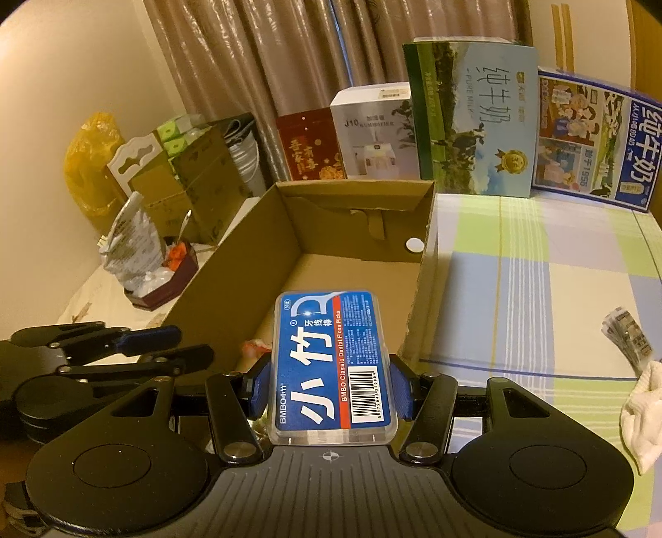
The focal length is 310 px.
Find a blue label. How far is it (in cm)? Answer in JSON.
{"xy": [329, 374], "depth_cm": 11.6}
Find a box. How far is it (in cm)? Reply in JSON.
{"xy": [373, 122], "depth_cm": 45.0}
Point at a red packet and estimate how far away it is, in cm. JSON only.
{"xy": [309, 140], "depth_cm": 52.0}
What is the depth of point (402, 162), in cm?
49.3
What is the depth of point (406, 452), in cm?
5.7
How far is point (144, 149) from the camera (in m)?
1.172
